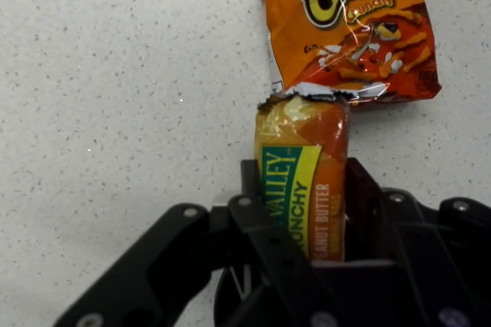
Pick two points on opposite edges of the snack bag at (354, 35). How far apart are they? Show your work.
Real span: about 10.0 cm
Opposite edges: (269, 35), (433, 35)
Span in pixels = 433 - 269 = 164 px
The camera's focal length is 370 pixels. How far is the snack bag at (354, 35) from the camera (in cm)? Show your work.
Distance = focal length * real span / span in pixels = 370 * 10.0 / 164 = 22.6 cm
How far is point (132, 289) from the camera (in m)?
0.087
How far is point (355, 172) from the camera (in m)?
0.151
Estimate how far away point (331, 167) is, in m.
0.153
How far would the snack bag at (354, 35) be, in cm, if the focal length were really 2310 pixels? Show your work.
Distance = focal length * real span / span in pixels = 2310 * 10.0 / 164 = 140.9 cm
